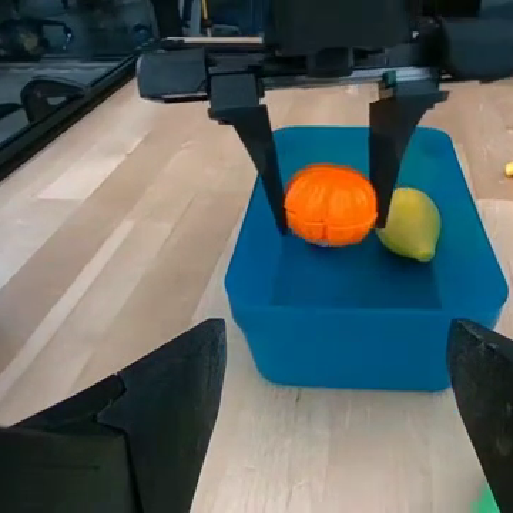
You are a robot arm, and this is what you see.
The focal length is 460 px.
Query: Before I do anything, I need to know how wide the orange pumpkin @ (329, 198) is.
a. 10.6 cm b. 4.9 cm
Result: b
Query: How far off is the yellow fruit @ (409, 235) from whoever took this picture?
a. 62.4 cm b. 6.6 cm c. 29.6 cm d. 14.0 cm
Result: c
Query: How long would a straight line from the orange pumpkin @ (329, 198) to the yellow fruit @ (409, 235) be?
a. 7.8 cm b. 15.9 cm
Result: a
